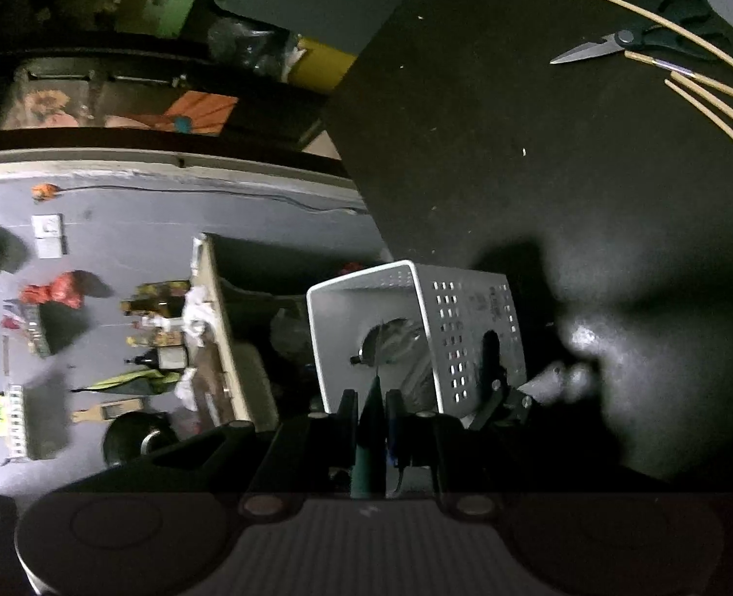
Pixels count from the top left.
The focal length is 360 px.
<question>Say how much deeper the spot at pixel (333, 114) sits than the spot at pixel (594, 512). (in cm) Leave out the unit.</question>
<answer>48.3</answer>
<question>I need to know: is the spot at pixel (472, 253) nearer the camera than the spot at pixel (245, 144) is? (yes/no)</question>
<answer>Yes.</answer>
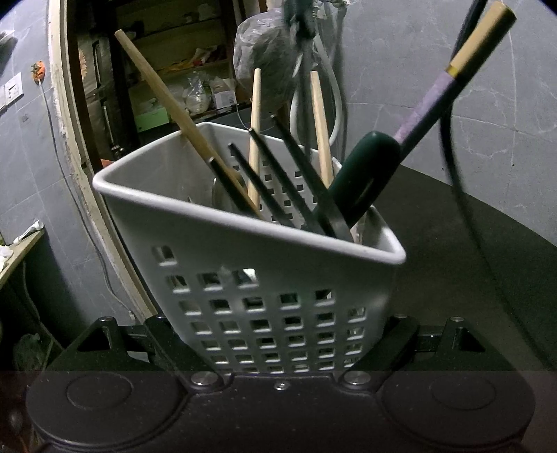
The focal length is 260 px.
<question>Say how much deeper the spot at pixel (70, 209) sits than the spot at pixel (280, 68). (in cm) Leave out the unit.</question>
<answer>8.6</answer>
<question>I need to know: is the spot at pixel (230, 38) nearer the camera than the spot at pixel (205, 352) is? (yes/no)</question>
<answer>No.</answer>
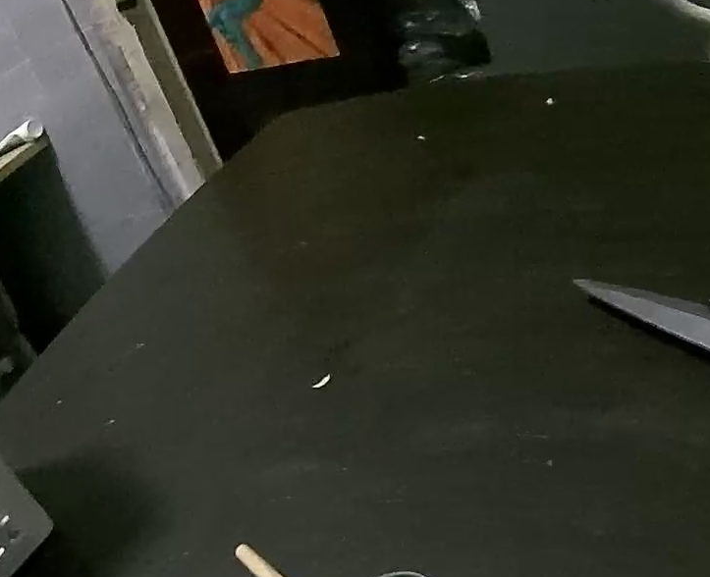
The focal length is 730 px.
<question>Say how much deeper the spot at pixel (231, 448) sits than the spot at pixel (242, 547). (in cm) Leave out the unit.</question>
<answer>4.7</answer>
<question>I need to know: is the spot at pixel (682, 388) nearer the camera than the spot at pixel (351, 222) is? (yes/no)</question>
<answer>Yes.</answer>
